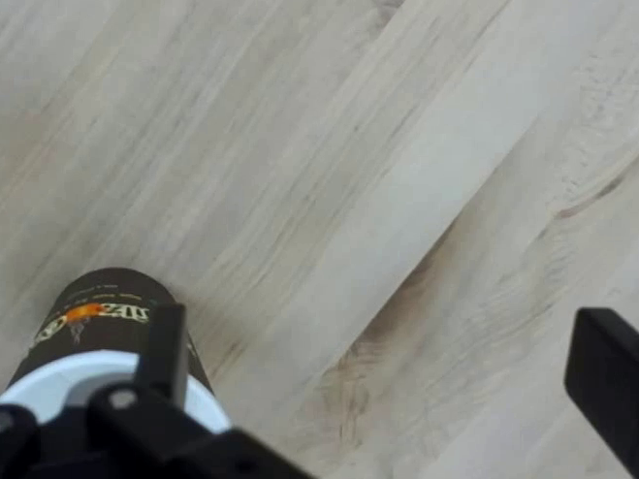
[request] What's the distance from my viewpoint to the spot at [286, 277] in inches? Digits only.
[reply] 13.3
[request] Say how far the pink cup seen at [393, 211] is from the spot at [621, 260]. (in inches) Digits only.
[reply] Not visible
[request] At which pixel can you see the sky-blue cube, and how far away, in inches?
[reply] Not in the image
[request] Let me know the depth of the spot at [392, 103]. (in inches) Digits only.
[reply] 12.7
